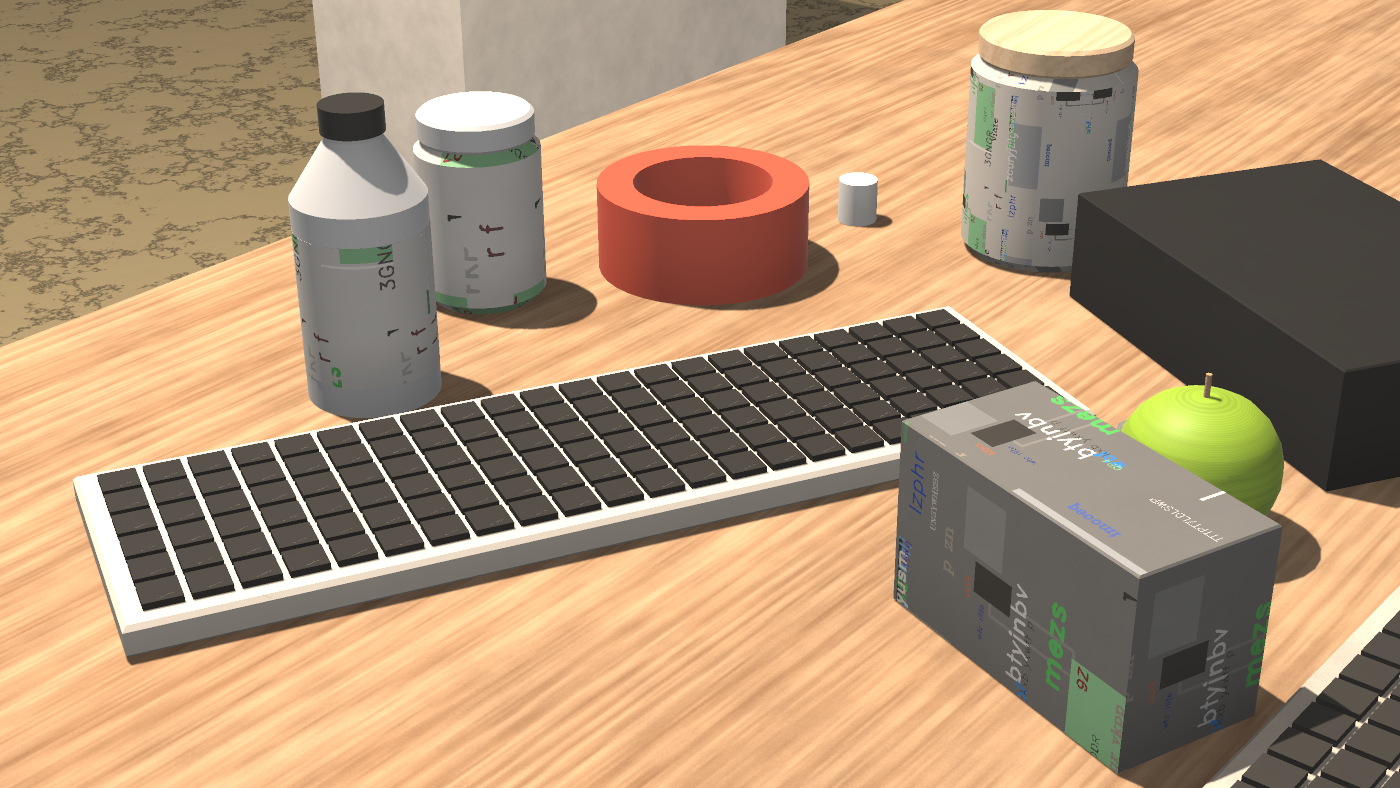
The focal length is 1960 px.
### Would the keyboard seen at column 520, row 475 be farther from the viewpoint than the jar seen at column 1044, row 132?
No.

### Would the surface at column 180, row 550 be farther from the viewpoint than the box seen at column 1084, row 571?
Yes.

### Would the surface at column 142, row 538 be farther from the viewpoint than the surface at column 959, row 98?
No.

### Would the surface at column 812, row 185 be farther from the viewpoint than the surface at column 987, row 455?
Yes.

